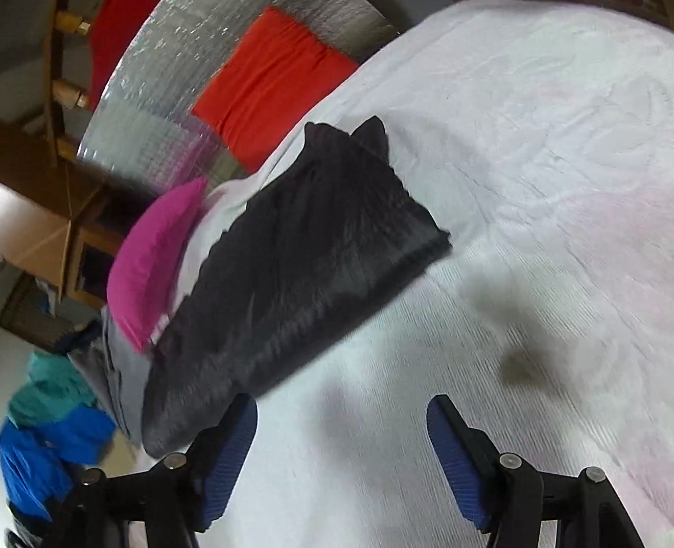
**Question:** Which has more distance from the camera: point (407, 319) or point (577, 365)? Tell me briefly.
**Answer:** Point (407, 319) is farther.

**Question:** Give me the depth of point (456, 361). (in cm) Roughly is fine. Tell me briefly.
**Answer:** I'd estimate 14 cm.

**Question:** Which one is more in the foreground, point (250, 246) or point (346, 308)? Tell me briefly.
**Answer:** Closer: point (346, 308)

